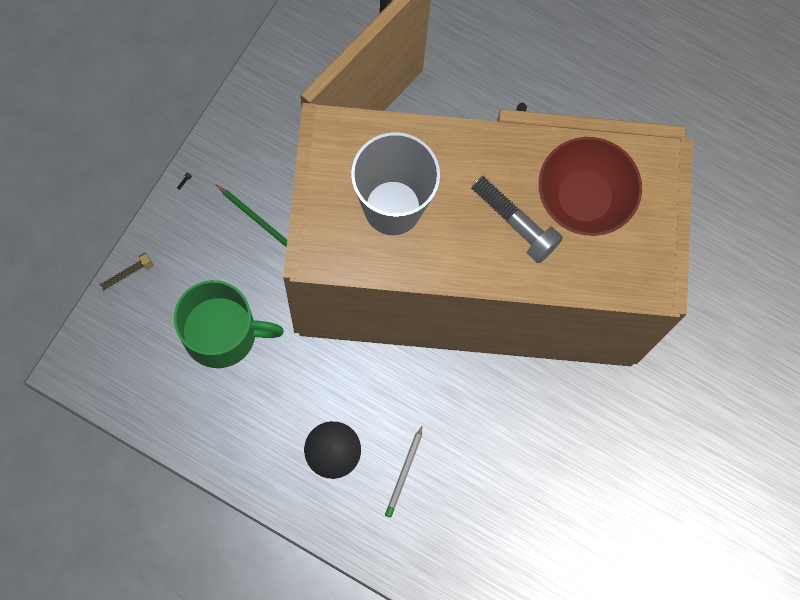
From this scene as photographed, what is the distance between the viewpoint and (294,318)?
159.5 cm

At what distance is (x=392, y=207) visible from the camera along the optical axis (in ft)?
4.709

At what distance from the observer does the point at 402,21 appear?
60.26 inches

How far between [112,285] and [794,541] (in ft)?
2.856

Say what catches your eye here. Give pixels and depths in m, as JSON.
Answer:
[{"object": "cup", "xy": [395, 181], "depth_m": 1.441}, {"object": "bolt", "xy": [128, 271], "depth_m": 1.668}]

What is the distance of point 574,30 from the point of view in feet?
5.834

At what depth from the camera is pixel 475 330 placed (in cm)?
155.9

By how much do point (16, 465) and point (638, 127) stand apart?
1491 millimetres

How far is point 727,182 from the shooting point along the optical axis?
5.689 ft

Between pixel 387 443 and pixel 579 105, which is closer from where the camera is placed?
pixel 387 443

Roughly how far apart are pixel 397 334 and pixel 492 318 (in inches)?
6.19

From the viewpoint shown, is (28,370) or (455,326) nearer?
(455,326)

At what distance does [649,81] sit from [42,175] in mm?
1338

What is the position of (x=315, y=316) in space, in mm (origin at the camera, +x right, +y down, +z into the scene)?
(-96, 19, 1561)

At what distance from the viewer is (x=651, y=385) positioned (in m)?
1.667

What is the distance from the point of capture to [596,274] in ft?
4.688

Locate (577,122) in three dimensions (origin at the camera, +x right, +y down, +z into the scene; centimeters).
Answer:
(19.0, -19.0, 146.9)

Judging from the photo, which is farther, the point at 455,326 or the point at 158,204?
the point at 158,204
